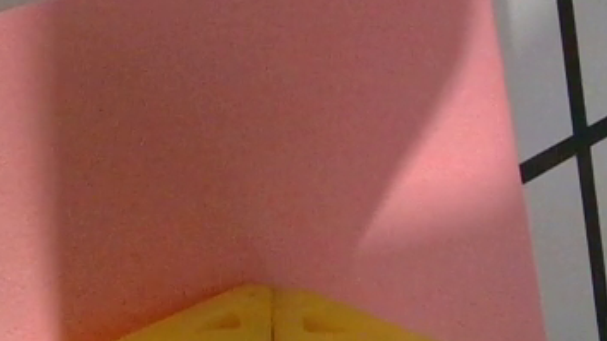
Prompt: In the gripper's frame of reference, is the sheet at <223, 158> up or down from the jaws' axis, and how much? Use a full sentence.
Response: Viewed through the wrist-mounted camera, the sheet at <223, 158> is displaced vertically from the gripper's boresight by 2.5 centimeters up.

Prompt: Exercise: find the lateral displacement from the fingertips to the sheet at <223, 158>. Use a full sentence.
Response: To be in line with the sheet at <223, 158>, the fingertips should slide 0.5 centimeters to the left.

